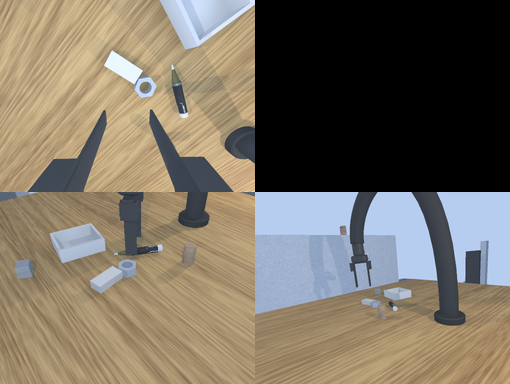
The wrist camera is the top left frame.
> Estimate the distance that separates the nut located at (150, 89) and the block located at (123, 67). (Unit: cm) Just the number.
7.0
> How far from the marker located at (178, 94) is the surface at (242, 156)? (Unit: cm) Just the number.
25.6
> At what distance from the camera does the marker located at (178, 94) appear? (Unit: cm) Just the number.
20.4
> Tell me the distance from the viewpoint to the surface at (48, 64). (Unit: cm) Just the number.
19.5
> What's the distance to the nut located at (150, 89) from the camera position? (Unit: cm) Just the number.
20.2
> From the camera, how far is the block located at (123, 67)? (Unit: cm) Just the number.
18.3
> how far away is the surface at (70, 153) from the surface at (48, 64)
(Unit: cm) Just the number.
22.4
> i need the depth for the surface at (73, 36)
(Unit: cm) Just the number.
18.2
